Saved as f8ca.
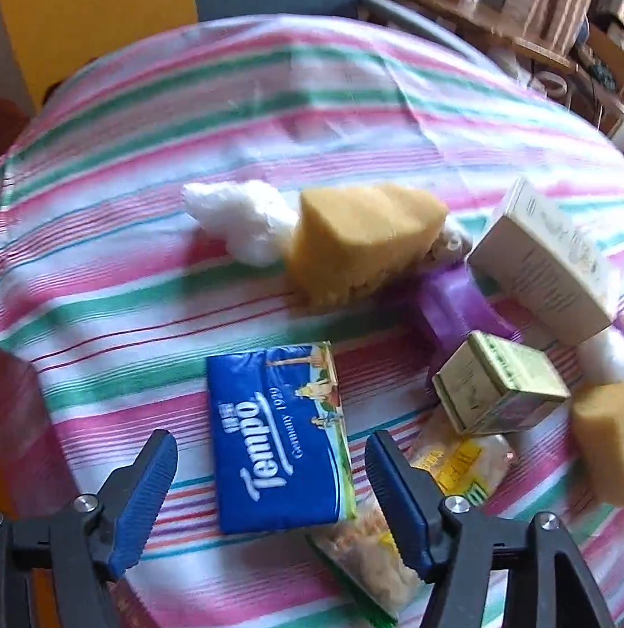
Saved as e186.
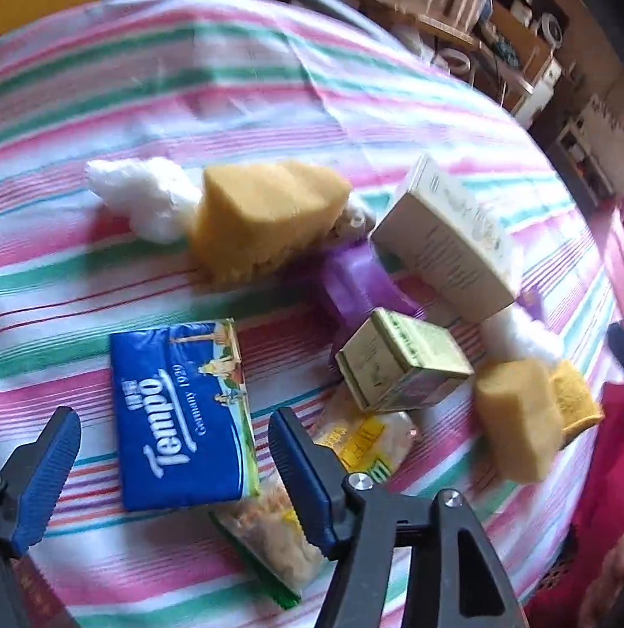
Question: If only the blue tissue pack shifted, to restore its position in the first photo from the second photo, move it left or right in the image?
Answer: right

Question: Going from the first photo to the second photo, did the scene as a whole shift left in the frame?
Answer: yes

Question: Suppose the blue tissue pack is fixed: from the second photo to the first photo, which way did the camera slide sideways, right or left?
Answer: left

